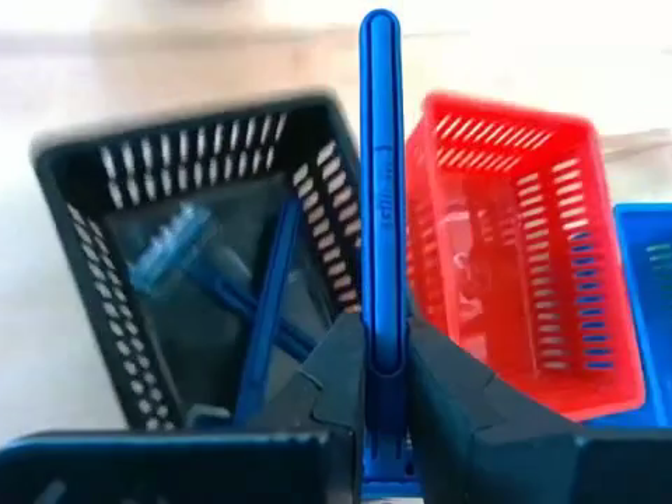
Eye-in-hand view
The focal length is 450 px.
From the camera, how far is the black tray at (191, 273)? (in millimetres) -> 205
